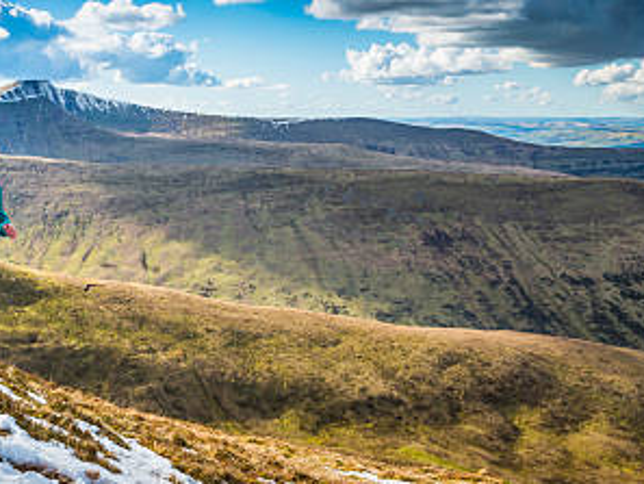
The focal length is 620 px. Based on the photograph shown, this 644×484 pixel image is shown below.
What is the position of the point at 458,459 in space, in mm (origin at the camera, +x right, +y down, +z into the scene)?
(14289, 23486, 70208)

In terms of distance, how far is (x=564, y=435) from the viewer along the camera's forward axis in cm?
8177

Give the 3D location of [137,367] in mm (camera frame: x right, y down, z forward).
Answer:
(-23294, 15863, 75320)

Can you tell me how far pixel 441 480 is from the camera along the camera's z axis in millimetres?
34597

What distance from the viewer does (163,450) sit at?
16728 mm

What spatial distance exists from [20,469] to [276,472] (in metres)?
11.0

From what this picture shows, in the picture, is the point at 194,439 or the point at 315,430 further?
the point at 315,430

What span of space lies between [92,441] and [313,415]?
61.5 metres

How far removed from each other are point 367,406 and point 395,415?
3410 millimetres

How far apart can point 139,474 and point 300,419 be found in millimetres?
60646

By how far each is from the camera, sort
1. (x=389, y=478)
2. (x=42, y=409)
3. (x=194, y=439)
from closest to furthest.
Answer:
(x=42, y=409) → (x=194, y=439) → (x=389, y=478)

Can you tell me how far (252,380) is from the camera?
255 ft

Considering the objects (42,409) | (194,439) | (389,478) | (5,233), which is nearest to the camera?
(5,233)

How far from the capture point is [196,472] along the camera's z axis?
15302 mm

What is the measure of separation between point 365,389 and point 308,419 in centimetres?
1030

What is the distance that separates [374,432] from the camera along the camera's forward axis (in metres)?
72.7

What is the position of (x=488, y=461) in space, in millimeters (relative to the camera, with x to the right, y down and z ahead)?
(17697, 23942, 71388)

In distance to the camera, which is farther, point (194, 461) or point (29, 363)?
point (29, 363)

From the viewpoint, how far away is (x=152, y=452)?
1615 cm

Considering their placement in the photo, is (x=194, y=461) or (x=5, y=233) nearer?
(x=5, y=233)

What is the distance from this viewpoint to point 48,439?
12.1m

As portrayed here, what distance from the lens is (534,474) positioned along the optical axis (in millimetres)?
70843

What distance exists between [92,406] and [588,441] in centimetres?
7351
